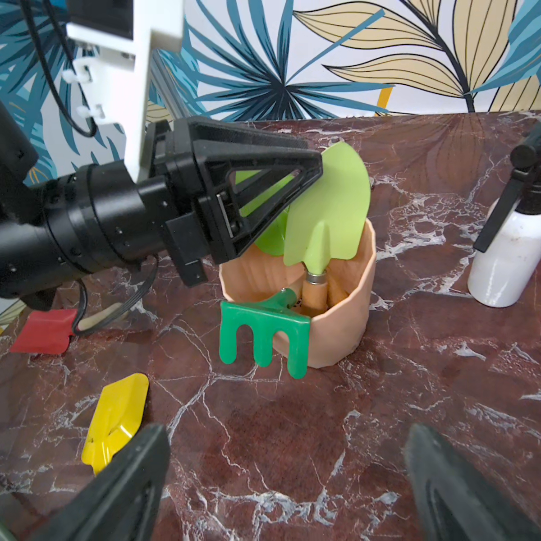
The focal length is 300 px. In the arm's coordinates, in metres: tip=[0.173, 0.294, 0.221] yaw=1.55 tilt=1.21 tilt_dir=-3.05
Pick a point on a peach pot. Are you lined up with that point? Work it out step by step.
Peach pot: at (348, 318)
Spot straight below the gripper: (358, 512)
Gap right in the picture ≈ 0.018 m (as if seen from straight overhead; perspective puts the point's pixel left of the landing spot)
Gap up in the picture ≈ 0.105 m
Picture right, in the arm's axes = (cos(yaw), sin(yaw)) = (cos(1.55), sin(1.55)) = (0.021, 1.000)
Picture up, in the arm's axes = (-sin(yaw), cos(yaw)) = (-1.000, 0.021)
Move = gap right · picture right + gap up · picture up = 0.018 · (0.021, 1.000) + 0.105 · (-1.000, 0.021) = (-0.105, 0.020) m
Goal = tip + move = (0.173, 0.294) + (-0.105, 0.020) = (0.068, 0.314) m
Distance to move = √((-0.105)² + 0.020²) = 0.107 m
Lined up (within 0.02 m)? 0.107 ≥ 0.02, so no
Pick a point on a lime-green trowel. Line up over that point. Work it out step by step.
Lime-green trowel: at (329, 206)
Spot straight below the gripper: (358, 512)
Gap right in the picture ≈ 0.017 m (as if seen from straight overhead; perspective puts the point's pixel left of the landing spot)
Gap up in the picture ≈ 0.171 m
Picture right, in the arm's axes = (cos(yaw), sin(yaw)) = (cos(1.55), sin(1.55)) = (0.021, 1.000)
Picture up, in the arm's axes = (-sin(yaw), cos(yaw)) = (-1.000, 0.021)
Move = gap right · picture right + gap up · picture up = 0.017 · (0.021, 1.000) + 0.171 · (-1.000, 0.021) = (-0.171, 0.021) m
Goal = tip + move = (0.173, 0.294) + (-0.171, 0.021) = (0.002, 0.315) m
Distance to move = √((-0.171)² + 0.021²) = 0.172 m
Lined up to begin with (within 0.02 m)? 0.172 ≥ 0.02, so no
